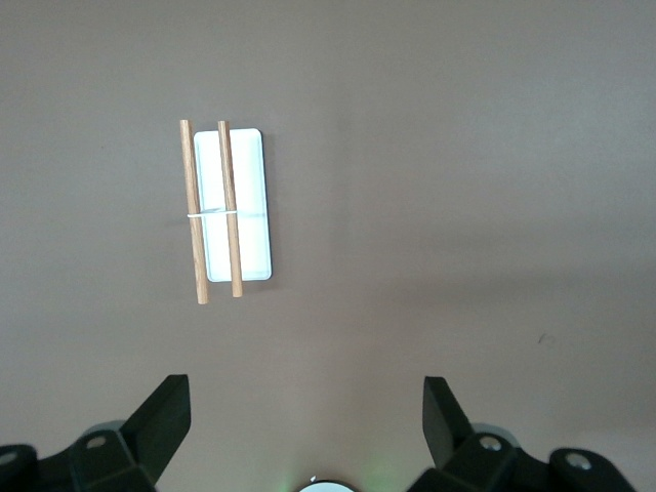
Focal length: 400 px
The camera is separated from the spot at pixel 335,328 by 67.3 centimetres.
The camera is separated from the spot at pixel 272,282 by 66.4 centimetres.
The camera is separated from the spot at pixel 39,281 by 67.5 centimetres.
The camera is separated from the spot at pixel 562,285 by 65.1 centimetres.
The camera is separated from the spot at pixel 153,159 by 63.9 centimetres.
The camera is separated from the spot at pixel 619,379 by 67.2 centimetres.
